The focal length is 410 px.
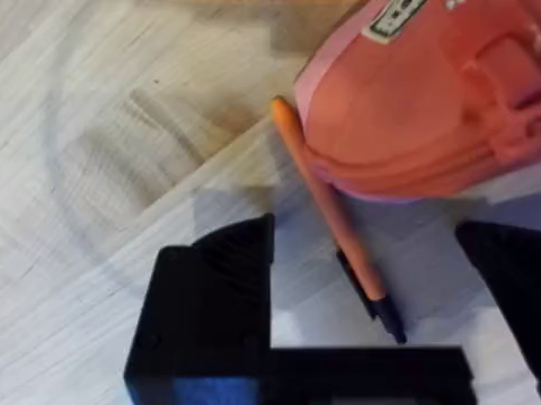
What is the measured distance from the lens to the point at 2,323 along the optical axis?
23.4 centimetres

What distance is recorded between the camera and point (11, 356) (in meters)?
0.24

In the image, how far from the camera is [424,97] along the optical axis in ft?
0.37

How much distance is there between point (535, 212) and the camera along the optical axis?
0.20 metres

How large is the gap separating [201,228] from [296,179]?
55mm

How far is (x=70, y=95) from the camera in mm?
193

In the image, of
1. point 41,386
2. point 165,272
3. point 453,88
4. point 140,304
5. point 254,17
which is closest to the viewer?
point 453,88

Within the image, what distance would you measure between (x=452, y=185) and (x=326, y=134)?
0.05 m

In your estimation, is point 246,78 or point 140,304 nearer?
point 246,78

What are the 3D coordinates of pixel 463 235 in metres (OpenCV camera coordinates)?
(0.092, 0.016, 0.195)

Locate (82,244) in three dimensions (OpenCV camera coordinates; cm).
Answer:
(-9.8, 2.2, 21.6)

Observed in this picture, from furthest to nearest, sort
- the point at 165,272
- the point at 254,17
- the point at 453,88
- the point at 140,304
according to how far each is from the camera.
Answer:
the point at 140,304 → the point at 254,17 → the point at 165,272 → the point at 453,88

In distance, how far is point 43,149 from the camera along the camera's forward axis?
201mm

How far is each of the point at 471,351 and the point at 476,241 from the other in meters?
0.08

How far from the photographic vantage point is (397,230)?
20.8 cm

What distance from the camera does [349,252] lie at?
0.669 feet

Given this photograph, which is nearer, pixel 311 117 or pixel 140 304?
pixel 311 117

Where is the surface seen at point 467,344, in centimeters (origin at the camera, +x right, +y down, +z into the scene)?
(11.0, 8.0, 22.8)

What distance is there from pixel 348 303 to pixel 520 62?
157 millimetres

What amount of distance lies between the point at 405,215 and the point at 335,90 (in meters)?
0.09

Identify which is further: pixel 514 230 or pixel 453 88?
pixel 514 230

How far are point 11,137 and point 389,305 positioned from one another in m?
0.21

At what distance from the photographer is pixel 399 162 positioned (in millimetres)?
118
